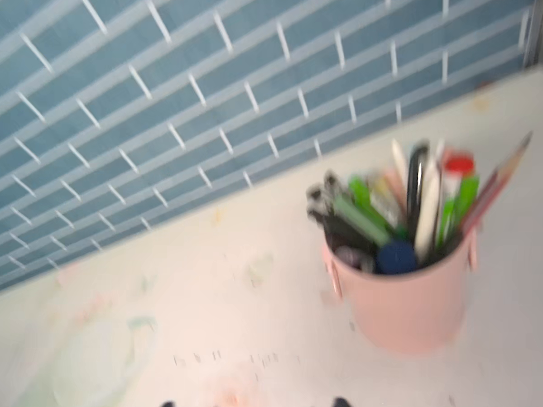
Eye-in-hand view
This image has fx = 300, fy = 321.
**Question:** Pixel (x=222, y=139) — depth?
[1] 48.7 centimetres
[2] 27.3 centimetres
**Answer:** 1

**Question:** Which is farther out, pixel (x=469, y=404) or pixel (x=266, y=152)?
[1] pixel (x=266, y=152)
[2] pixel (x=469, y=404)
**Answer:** 1

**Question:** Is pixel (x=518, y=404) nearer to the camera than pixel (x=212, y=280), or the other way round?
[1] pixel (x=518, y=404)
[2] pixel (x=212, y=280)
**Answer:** 1

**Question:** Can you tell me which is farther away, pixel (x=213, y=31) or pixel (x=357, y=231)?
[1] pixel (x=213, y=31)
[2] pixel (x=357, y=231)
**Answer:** 1

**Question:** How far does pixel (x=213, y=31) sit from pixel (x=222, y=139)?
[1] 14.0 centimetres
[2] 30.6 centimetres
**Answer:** 1

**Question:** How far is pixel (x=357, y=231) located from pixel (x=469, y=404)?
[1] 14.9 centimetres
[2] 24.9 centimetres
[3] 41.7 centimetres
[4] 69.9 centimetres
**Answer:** 1

